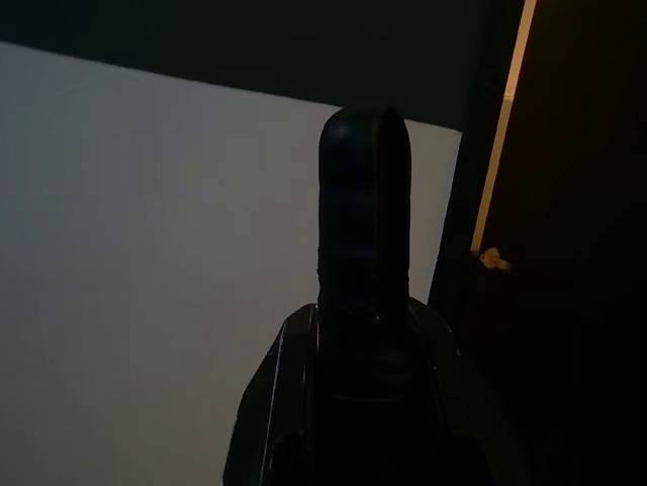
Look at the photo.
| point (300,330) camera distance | 8 centimeters |
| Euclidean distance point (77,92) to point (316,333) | 34 centimeters |
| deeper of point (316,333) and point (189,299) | Point (189,299) |
